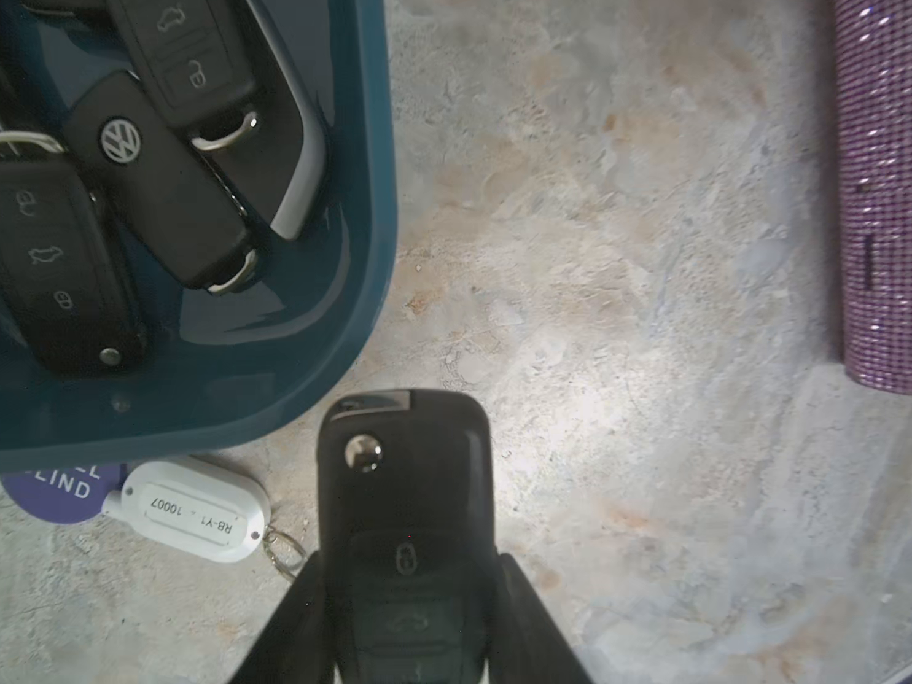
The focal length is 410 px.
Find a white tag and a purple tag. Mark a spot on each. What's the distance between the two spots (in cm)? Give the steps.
White tag: at (194, 513), depth ≈ 15.2 cm
Purple tag: at (61, 487), depth ≈ 15.6 cm
Gap across the image ≈ 5.3 cm
Depth gap = 15.6 - 15.2 = 0.4 cm
Straight-line distance = √(gap across the image² + depth gap²) = √(5.3² + 0.4²) = 5.3 cm
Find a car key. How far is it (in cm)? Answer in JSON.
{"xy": [405, 476], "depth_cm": 7.5}
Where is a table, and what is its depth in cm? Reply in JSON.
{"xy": [640, 331], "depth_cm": 15.7}
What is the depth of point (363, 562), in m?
0.08
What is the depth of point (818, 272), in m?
0.16
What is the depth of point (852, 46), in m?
0.13
